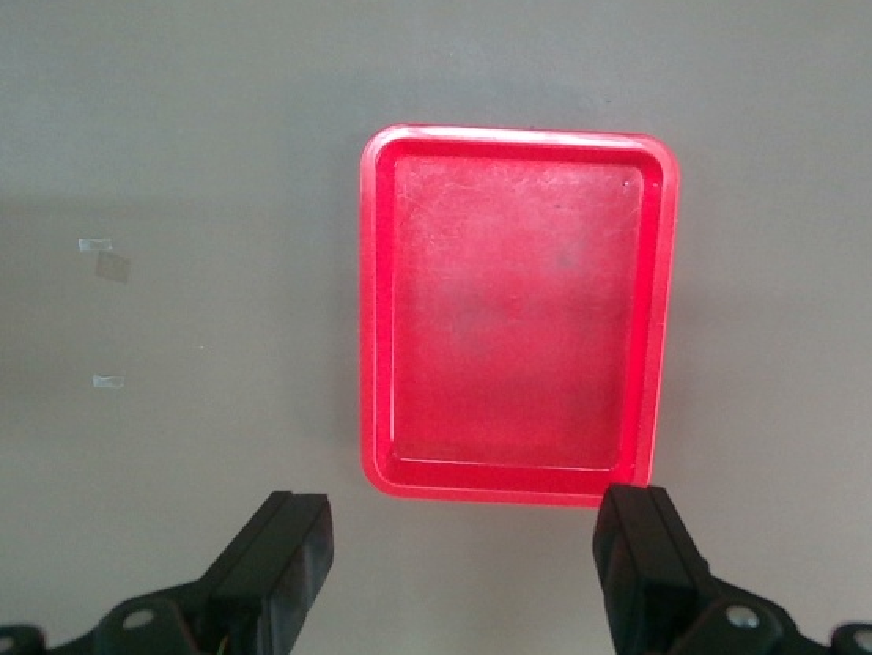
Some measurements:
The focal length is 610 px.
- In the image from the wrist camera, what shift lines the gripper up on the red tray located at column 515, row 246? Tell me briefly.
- Shift 2.1 cm right and 7.0 cm up.
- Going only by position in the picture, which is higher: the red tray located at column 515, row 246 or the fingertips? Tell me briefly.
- In the picture, the red tray located at column 515, row 246 appears higher than the fingertips.
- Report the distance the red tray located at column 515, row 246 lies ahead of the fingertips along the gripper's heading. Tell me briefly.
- About 39.2 cm, forward only.
